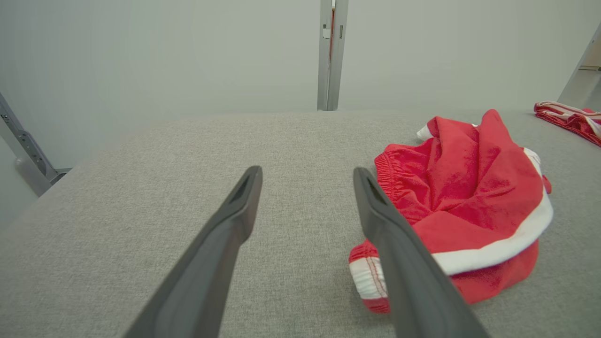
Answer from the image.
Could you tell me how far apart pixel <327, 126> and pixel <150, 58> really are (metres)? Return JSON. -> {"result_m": 0.593}
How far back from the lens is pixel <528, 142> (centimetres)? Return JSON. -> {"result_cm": 35.1}
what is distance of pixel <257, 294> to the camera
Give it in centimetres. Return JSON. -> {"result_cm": 17.3}
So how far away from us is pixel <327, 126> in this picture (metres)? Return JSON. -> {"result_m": 0.392}
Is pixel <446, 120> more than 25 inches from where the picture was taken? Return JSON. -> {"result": false}
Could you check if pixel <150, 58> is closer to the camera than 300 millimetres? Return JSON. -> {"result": false}
